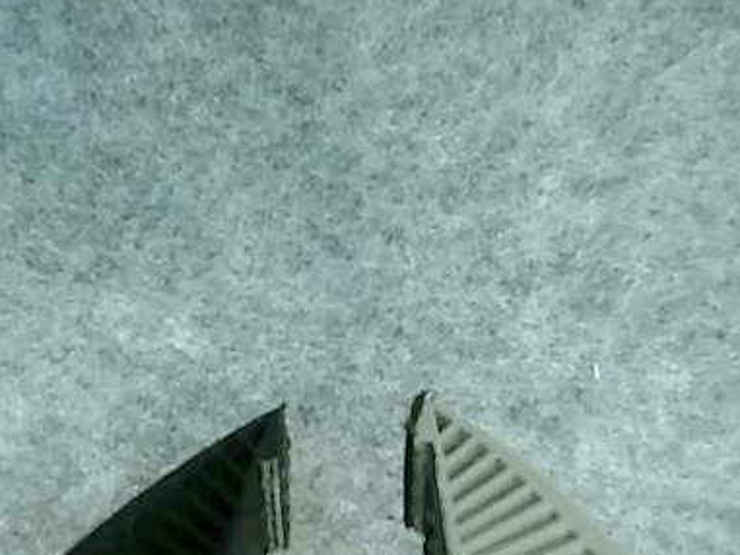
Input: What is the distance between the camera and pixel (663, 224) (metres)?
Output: It's 0.139 metres away.
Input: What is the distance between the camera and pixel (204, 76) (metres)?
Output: It's 0.130 metres away.
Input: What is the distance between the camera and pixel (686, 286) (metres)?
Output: It's 0.143 metres away.
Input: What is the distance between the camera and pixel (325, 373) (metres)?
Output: It's 0.147 metres away.
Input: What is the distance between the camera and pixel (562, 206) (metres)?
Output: It's 0.138 metres away.
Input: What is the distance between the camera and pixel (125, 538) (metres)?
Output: It's 0.099 metres away.
